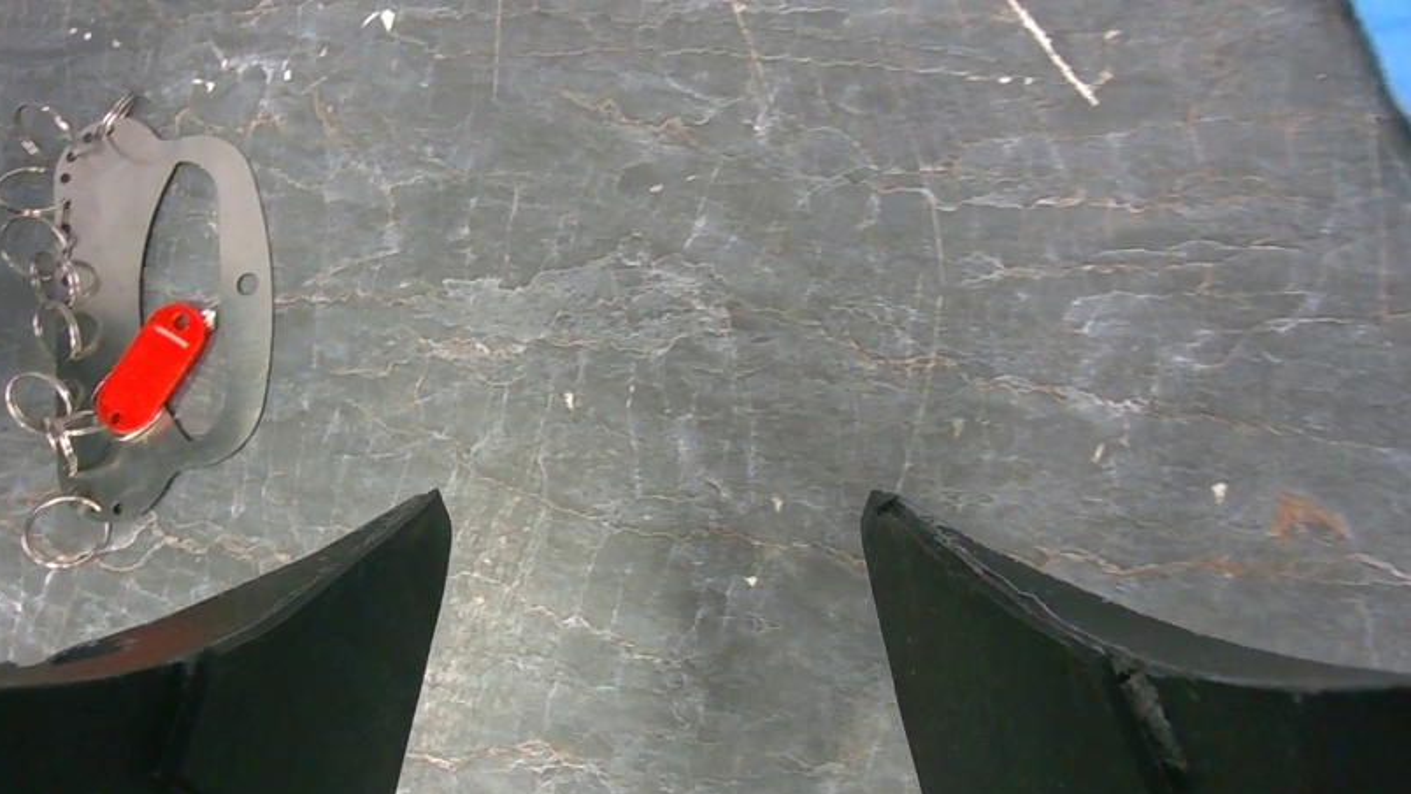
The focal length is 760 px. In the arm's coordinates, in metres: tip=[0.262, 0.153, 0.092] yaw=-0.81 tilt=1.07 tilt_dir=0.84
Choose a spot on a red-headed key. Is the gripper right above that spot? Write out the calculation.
Red-headed key: pixel (143, 382)
Where the gripper would land: (696, 527)
Gap right in the image ≈ -0.192 m
Gap up in the image ≈ 0.050 m
Image right, in the arm's axes = (cos(yaw), sin(yaw)) = (cos(-0.81), sin(-0.81)) = (0.689, -0.724)
Image up, in the arm's axes = (-sin(yaw), cos(yaw)) = (0.724, 0.689)
Move = gap right × image right + gap up × image up = -0.192 × (0.689, -0.724) + 0.050 × (0.724, 0.689) = (-0.096, 0.173) m
New position = tip + move = (0.262, 0.153) + (-0.096, 0.173) = (0.166, 0.326) m
Length of the move = √((-0.096)² + 0.173²) = 0.198 m
Lined up (within 0.02 m)? 0.198 ≥ 0.02, so no
